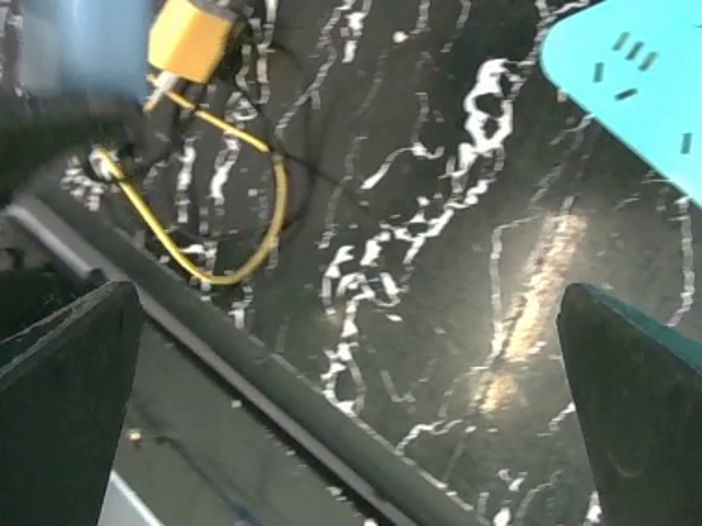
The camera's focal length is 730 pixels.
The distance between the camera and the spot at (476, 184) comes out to 33.8 centimeters.
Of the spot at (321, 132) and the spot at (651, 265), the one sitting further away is the spot at (321, 132).
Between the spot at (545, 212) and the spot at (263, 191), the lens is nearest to the spot at (545, 212).
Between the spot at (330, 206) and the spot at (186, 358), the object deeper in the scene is the spot at (186, 358).
